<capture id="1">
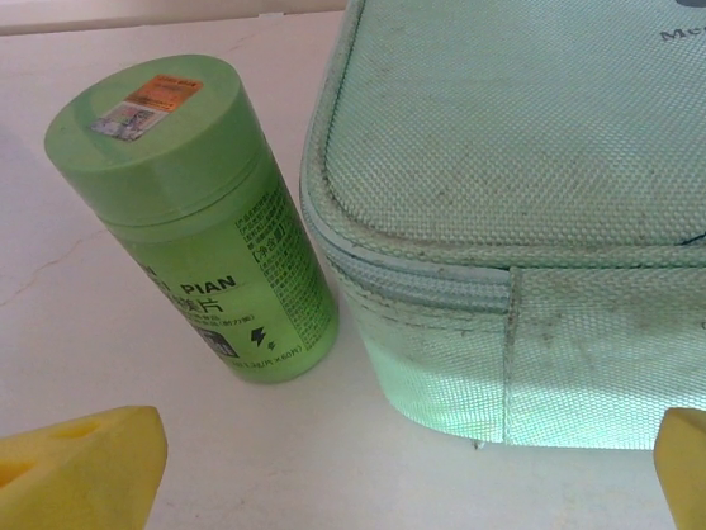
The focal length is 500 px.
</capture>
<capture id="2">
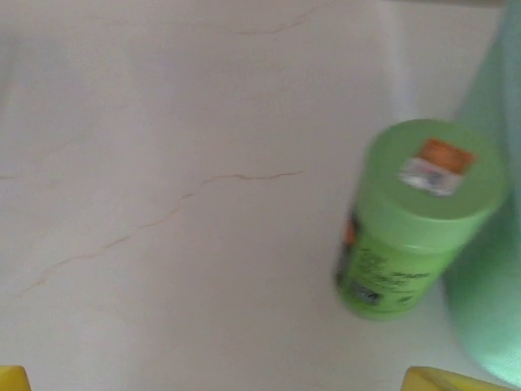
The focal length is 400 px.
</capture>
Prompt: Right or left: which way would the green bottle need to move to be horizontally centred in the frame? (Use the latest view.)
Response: Left

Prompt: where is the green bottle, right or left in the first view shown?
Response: Left

